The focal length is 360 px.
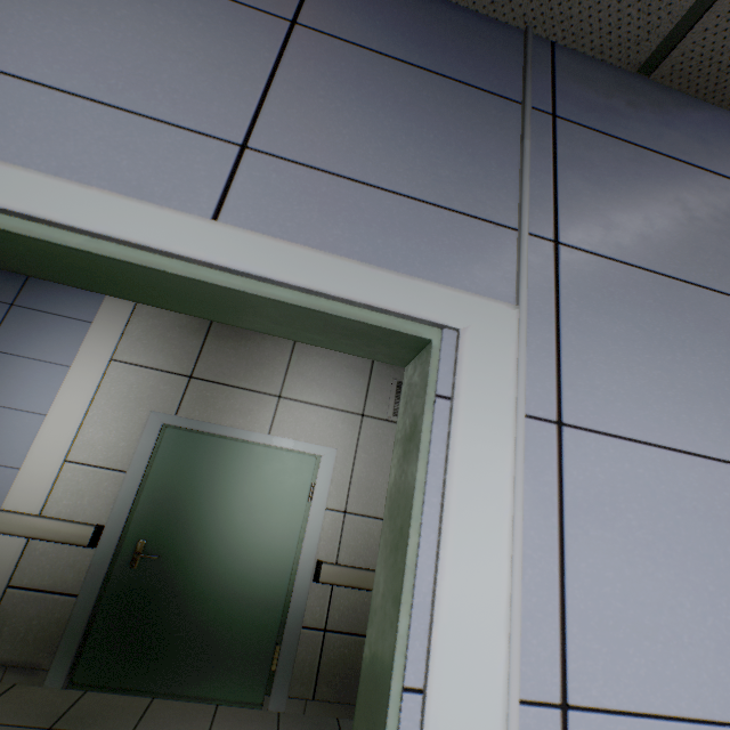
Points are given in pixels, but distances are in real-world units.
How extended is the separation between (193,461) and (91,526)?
0.92 metres

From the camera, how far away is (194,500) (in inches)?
134

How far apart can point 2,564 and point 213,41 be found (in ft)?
13.4

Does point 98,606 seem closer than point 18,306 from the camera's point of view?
Yes

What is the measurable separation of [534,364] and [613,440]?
0.77 ft

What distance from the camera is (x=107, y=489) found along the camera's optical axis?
3.30 m

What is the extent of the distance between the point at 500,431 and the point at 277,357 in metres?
3.50

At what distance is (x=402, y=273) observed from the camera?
83 centimetres

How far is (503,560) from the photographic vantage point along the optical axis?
659 millimetres

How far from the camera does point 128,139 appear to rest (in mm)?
792

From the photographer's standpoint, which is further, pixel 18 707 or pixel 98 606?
pixel 98 606

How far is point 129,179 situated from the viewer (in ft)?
2.50

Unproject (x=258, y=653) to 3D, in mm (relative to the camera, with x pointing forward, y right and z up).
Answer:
(3137, -917, -2475)

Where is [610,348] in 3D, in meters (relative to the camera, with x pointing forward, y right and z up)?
(0.88, 0.60, 0.04)

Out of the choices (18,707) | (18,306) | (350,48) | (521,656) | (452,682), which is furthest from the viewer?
(18,306)

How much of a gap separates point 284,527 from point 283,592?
54cm

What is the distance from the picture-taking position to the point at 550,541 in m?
0.70

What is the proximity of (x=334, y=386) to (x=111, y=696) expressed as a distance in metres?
3.10

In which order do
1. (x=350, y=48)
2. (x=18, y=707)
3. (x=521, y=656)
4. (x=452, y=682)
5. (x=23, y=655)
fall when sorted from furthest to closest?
1. (x=23, y=655)
2. (x=18, y=707)
3. (x=350, y=48)
4. (x=521, y=656)
5. (x=452, y=682)

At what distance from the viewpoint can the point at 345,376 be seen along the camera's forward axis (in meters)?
4.10

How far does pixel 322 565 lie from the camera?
3.42 meters

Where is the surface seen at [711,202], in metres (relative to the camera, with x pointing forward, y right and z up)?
(1.16, 1.10, 0.51)

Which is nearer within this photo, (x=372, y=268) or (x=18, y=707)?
(x=372, y=268)
